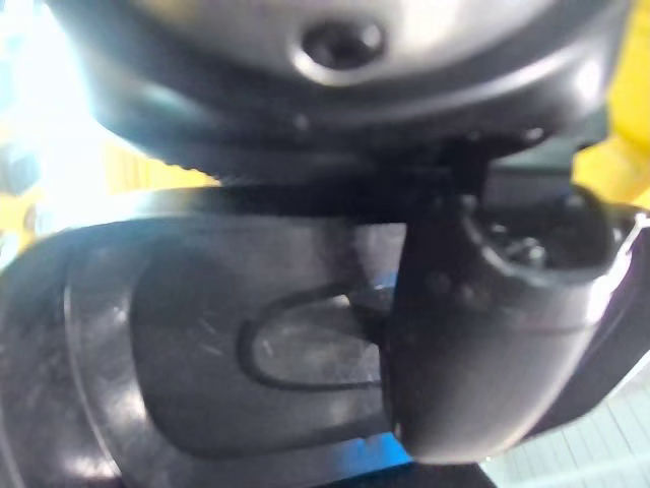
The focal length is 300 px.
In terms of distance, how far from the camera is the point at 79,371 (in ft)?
0.31

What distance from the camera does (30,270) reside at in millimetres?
70

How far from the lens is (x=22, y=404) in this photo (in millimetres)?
75

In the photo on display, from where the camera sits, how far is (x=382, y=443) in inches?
5.35

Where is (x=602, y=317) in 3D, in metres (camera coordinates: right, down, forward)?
(0.131, 0.028, 0.151)

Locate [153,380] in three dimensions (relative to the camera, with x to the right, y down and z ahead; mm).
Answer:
(-66, 43, 108)

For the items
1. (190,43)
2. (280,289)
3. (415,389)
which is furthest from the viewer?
(280,289)

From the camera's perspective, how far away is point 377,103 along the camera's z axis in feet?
0.15

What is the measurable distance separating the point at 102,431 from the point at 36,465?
2.3 centimetres

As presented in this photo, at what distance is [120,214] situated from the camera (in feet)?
0.20

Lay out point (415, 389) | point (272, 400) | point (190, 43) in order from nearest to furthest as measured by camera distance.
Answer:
point (190, 43)
point (415, 389)
point (272, 400)

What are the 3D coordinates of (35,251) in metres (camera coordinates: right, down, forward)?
(-0.070, -0.002, 0.069)

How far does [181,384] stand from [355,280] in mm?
75

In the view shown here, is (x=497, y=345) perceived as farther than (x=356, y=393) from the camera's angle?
No

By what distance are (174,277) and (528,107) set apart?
0.10 meters

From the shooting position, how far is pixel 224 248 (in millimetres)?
89

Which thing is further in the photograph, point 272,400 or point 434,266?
point 272,400

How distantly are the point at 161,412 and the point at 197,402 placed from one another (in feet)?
0.04

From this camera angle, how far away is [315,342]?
11.4 cm

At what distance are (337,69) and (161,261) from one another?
0.07 meters

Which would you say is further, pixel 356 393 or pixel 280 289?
pixel 356 393

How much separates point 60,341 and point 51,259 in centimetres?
2.8

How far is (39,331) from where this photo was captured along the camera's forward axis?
7.8cm
